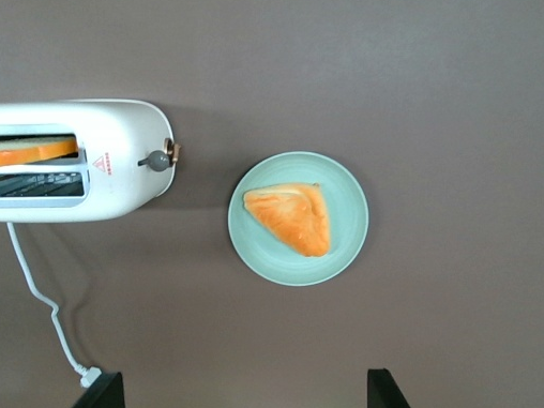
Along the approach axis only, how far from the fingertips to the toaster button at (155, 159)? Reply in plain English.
Measured along the approach axis, the fingertips are short of the toaster button at (155, 159) by 31.6 cm.

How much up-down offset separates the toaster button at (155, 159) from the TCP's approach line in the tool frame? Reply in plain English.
In gripper coordinates, the vertical delta from the gripper's pointing axis to the toaster button at (155, 159) is 8.7 cm up.

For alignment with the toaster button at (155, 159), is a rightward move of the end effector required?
No

